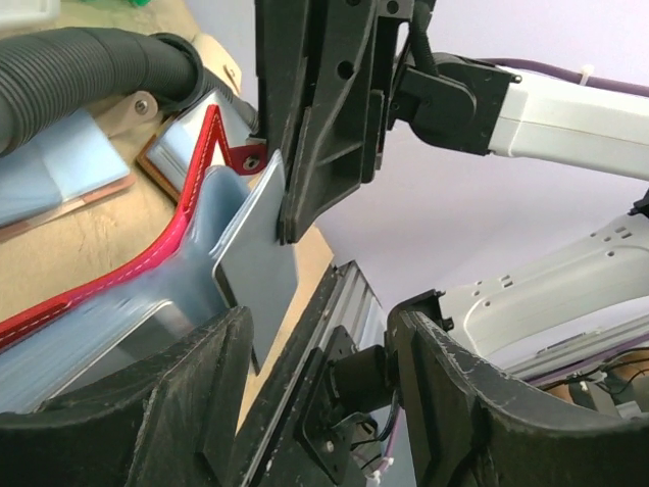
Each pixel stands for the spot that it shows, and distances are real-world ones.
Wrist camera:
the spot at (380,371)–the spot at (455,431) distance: 37.9 cm
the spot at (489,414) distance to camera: 6.4 cm
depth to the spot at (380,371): 44.1 cm
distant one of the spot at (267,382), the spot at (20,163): The spot at (267,382)
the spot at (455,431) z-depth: 7.6 cm
